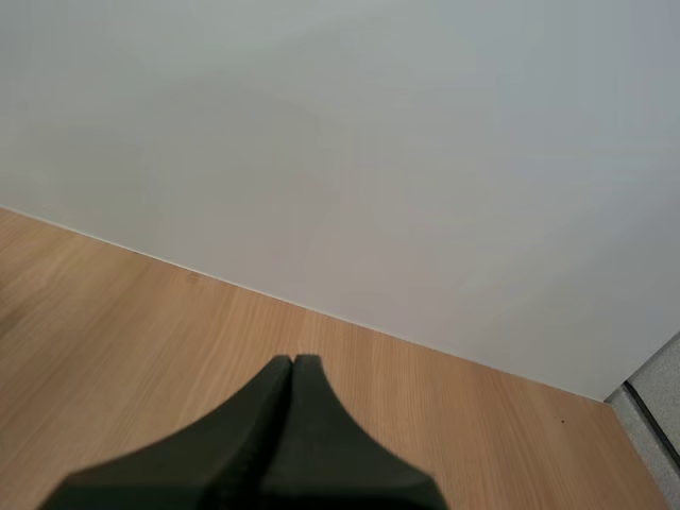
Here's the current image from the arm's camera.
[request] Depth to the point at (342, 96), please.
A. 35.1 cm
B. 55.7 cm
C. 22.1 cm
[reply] A. 35.1 cm
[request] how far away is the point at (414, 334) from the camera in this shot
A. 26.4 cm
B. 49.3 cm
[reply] B. 49.3 cm
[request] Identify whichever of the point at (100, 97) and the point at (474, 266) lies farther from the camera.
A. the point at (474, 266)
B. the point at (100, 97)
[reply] A. the point at (474, 266)
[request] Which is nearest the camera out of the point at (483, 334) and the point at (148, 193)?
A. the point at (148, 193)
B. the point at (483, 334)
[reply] A. the point at (148, 193)
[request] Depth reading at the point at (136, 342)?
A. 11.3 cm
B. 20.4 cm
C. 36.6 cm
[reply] C. 36.6 cm
